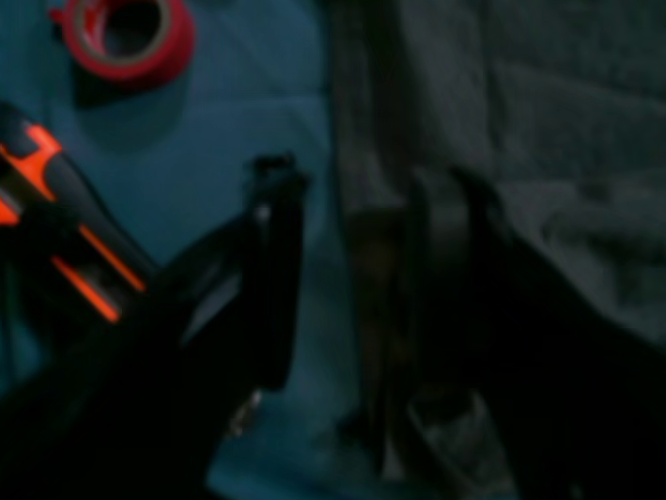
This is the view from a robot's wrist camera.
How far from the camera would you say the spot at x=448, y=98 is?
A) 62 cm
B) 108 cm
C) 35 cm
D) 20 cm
D
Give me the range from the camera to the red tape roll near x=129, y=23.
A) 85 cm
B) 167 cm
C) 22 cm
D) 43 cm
C
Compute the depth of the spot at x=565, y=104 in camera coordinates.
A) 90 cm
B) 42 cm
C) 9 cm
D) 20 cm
D
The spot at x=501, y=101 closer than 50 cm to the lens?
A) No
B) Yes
B
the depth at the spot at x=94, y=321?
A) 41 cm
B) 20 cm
B
